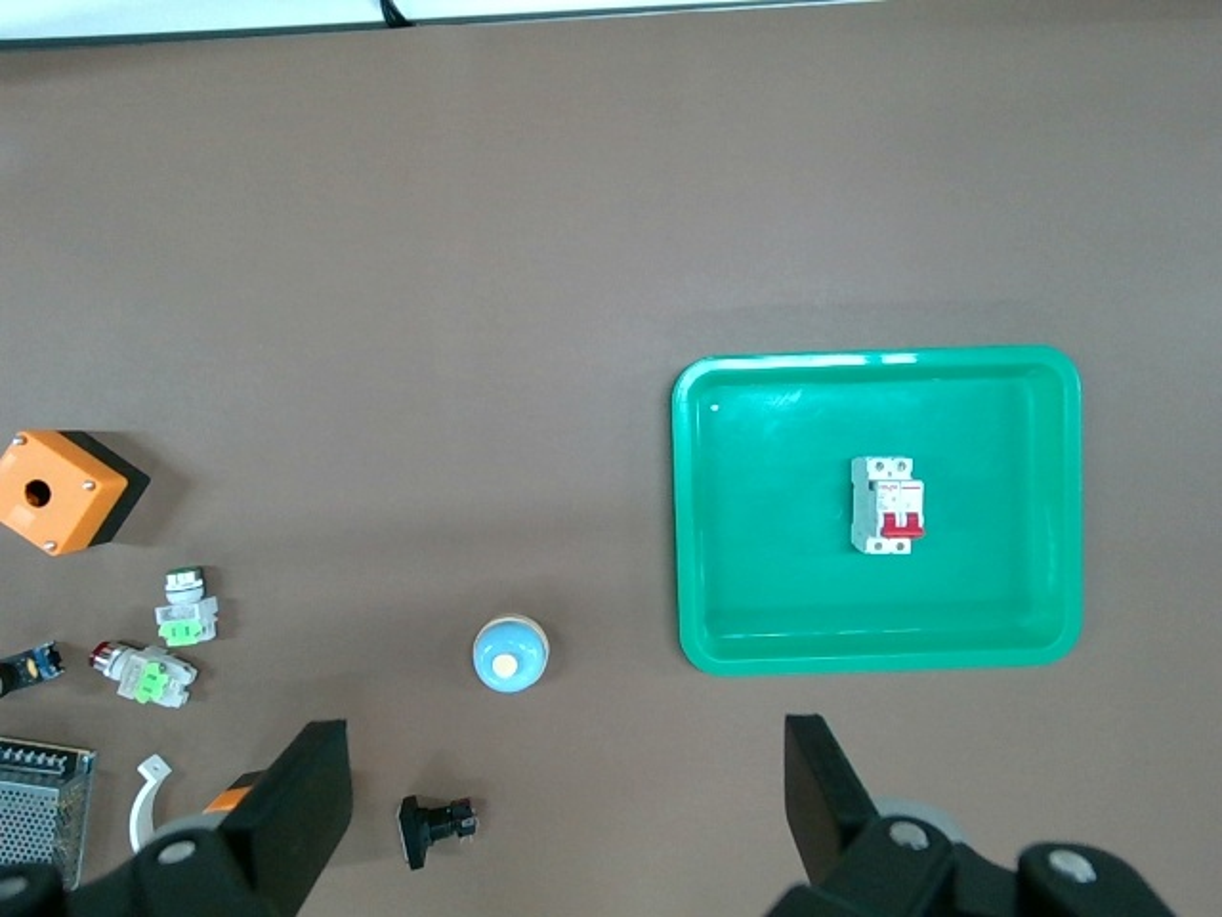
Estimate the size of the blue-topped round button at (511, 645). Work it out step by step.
Actual size ≈ 6.2 cm
Edge pixels: (511, 616), (511, 692)
Apparent size = 692 - 616 = 76 px
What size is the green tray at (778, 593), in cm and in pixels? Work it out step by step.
Actual size ≈ 33.1 cm
Edge pixels: (677, 518), (1079, 503)
Apparent size = √((1079 - 677)² + (518 - 503)²) = 402 px
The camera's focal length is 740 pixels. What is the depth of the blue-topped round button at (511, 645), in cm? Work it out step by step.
Depth = focal length · actual size / apparent size = 740 · 6.2 / 76 = 60.4 cm
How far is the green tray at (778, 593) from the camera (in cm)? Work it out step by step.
Depth = focal length · actual size / apparent size = 740 · 33.1 / 402 = 60.9 cm
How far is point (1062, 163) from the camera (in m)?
0.613
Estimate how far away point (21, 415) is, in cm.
63.9
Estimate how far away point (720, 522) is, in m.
0.634
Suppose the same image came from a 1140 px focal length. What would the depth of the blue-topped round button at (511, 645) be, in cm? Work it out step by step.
Depth = focal length · actual size / apparent size = 1140 · 6.2 / 76 = 93.0 cm
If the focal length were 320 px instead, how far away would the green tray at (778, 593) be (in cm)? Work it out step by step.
Depth = focal length · actual size / apparent size = 320 · 33.1 / 402 = 26.3 cm
